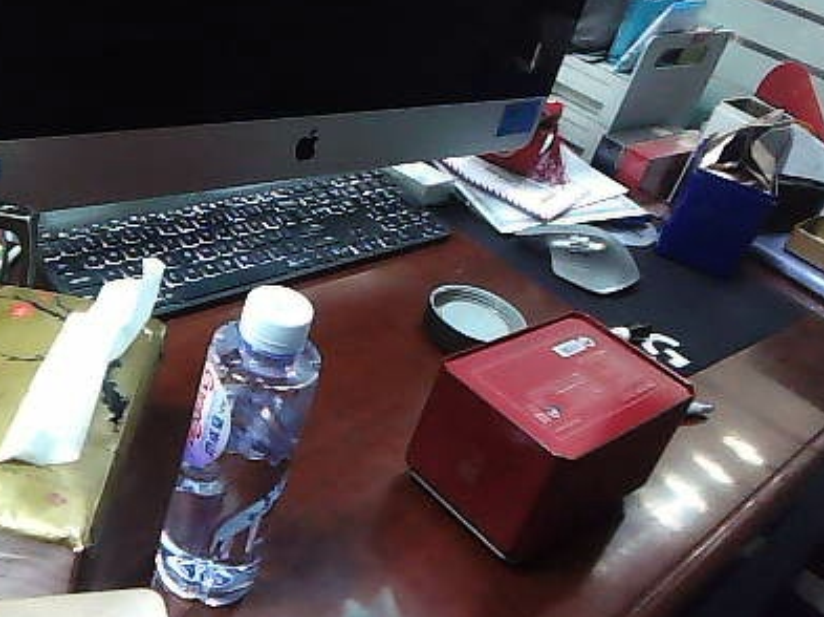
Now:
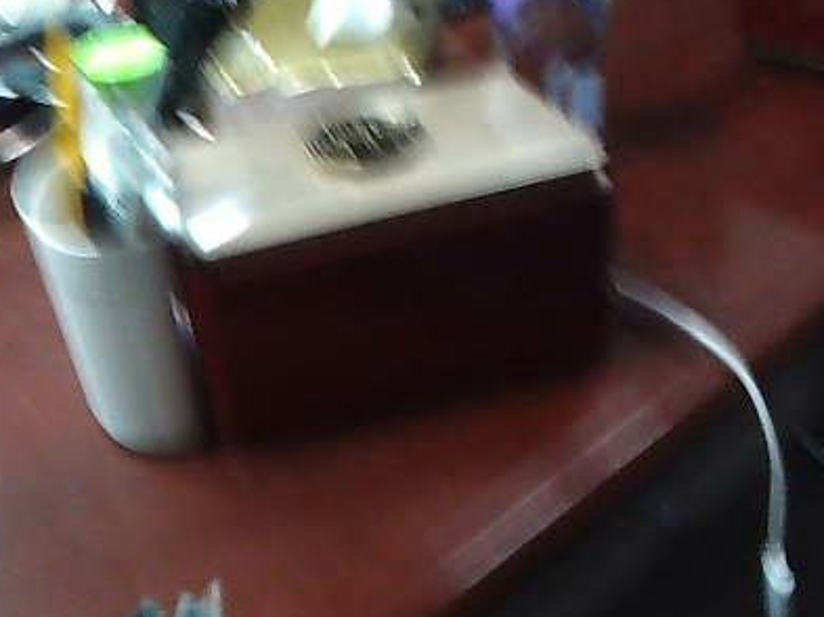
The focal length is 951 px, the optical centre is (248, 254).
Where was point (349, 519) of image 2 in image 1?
out of view
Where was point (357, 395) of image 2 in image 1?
out of view
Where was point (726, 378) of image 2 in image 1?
out of view
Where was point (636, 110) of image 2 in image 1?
[299, 519]
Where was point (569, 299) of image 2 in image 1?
out of view
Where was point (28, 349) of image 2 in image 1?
out of view
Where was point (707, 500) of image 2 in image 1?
out of view
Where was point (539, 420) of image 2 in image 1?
out of view
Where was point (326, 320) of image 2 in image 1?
out of view
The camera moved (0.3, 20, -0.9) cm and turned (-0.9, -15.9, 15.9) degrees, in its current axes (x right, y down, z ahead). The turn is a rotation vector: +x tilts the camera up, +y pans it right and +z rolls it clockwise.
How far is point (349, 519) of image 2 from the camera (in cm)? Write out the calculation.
Same point in image 1: out of view, so can't triangulate
Depth ≈ 32.6 cm
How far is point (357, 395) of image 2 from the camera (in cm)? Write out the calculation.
Same point in image 1: out of view, so can't triangulate
Depth ≈ 35.8 cm
